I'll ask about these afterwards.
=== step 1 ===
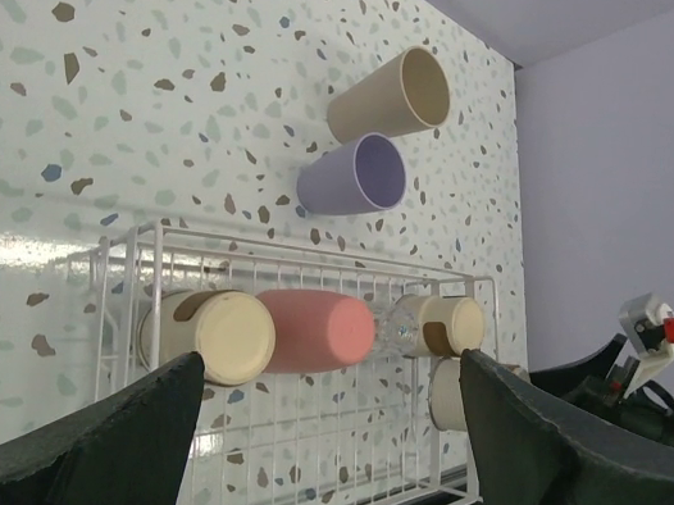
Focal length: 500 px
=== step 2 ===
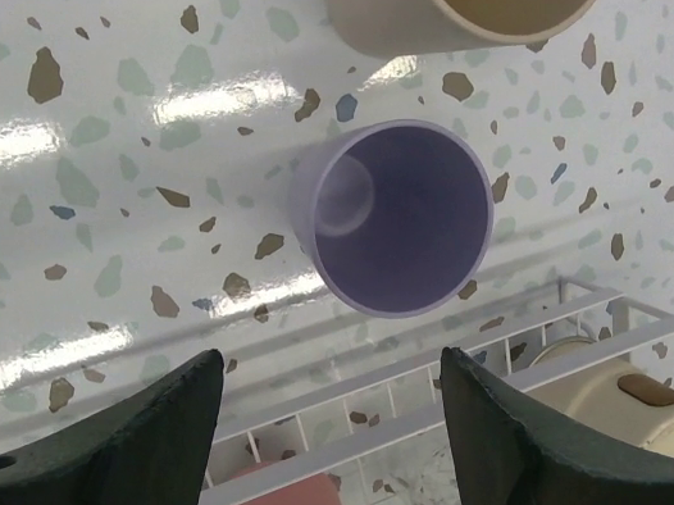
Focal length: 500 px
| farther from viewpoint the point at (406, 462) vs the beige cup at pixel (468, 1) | The point at (406, 462). |
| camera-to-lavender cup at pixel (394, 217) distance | 0.272 metres. |
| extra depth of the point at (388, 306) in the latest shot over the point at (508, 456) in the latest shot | 0.119 metres. |
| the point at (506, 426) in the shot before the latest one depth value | 0.101 metres. |
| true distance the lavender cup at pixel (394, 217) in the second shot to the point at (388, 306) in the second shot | 0.081 metres. |
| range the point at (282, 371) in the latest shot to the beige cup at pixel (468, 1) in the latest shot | 0.227 metres. |
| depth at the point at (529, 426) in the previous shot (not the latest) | 0.088 metres. |
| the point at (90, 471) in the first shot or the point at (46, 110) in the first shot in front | The point at (90, 471) in the first shot. |
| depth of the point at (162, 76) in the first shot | 0.474 metres. |
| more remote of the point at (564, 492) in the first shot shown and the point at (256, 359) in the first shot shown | The point at (256, 359) in the first shot shown. |
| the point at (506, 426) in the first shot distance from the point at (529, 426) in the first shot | 0.013 metres. |
